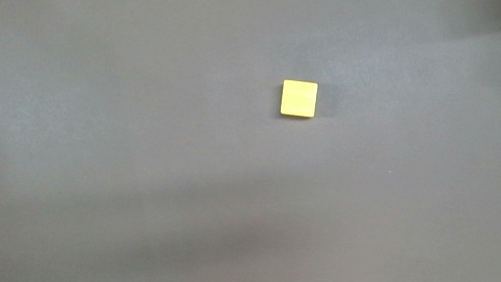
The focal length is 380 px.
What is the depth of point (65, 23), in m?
0.584
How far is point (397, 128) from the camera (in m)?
0.606
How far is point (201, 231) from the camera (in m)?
0.635
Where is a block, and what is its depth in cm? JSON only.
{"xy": [299, 98], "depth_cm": 56.1}
